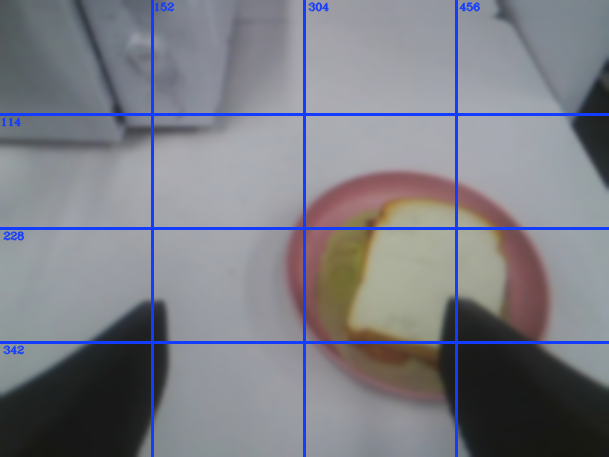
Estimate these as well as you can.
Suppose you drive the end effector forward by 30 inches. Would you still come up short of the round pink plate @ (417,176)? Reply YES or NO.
NO
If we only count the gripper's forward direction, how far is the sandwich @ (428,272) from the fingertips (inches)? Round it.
8
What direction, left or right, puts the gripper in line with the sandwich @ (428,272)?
right
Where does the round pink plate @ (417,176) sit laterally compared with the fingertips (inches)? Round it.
right: 5
